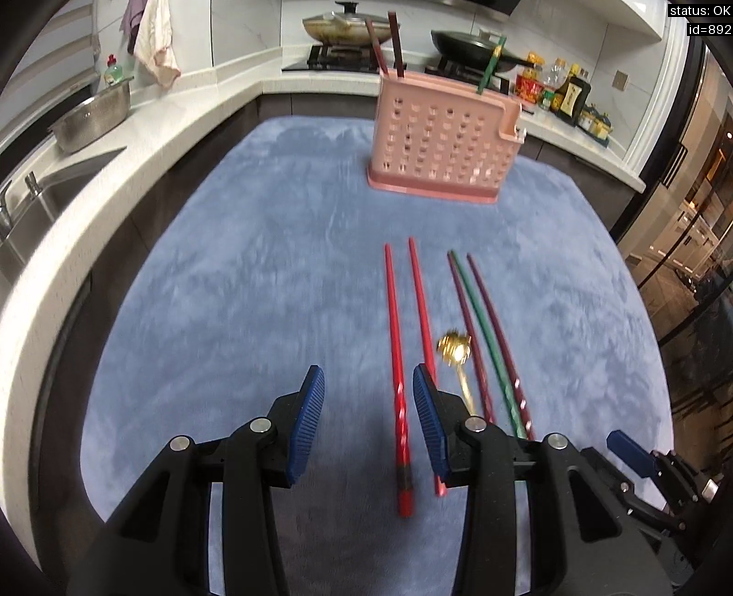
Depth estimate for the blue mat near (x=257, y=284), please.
~24.0 cm

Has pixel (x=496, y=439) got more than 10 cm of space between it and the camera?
No

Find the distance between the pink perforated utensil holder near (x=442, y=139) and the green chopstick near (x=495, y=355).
~23.5 cm

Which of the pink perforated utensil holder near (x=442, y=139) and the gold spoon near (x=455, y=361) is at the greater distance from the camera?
The pink perforated utensil holder

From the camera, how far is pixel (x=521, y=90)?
~77.7 cm

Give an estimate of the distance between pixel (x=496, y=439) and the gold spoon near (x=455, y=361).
~15.3 cm

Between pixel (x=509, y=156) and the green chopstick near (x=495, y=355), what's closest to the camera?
The green chopstick near (x=495, y=355)

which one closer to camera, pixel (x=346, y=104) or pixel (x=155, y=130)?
Pixel (x=155, y=130)

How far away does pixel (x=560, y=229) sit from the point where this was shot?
~34.7 cm

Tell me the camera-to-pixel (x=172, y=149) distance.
~30.2 cm

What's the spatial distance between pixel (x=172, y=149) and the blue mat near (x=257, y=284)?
~29.0 cm

